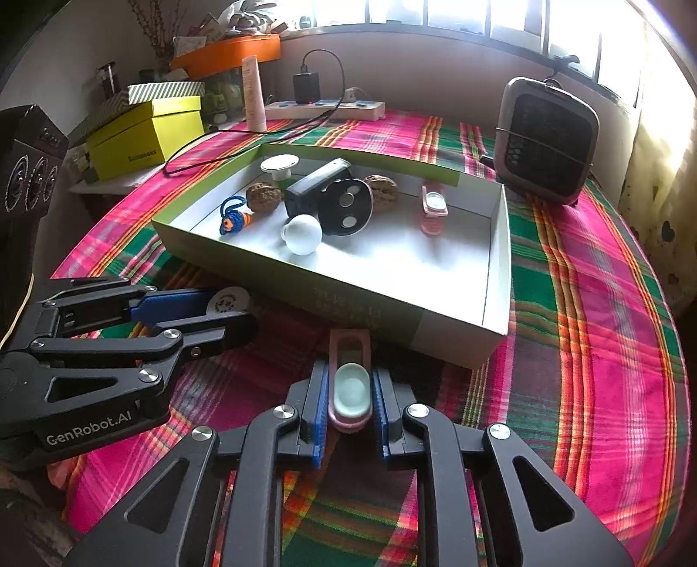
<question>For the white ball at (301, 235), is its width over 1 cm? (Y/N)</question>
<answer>Y.</answer>
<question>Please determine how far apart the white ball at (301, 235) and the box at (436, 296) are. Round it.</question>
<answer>Approx. 9 cm.</answer>
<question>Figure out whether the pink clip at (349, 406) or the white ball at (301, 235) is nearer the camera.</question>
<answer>The pink clip.</answer>
